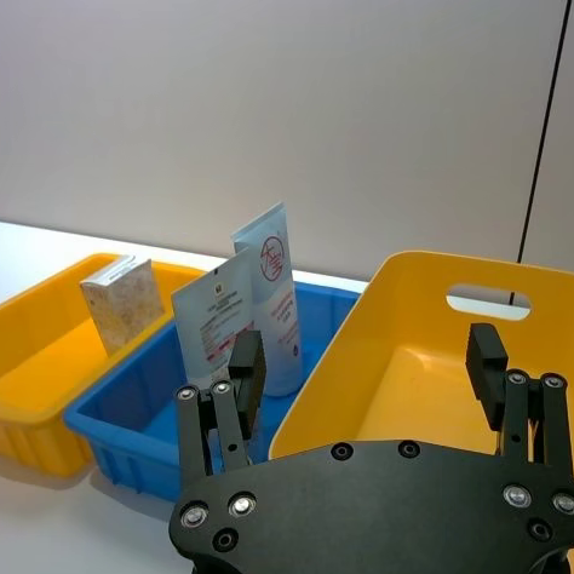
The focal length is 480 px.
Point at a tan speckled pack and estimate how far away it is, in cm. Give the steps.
Position in the image: (122, 303)
Edges: (91, 316), (157, 289)
Size in the image = √((157 - 91)² + (316 - 289)²) = 71 px
Actual size ≈ 6.6 cm
Depth = focal length × actual size / size in the image = 480 × 6.6 / 71 = 44.6 cm
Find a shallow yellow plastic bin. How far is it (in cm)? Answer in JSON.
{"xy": [18, 418], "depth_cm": 33.9}
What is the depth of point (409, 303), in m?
0.489
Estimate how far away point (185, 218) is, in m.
0.709
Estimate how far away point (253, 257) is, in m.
0.358
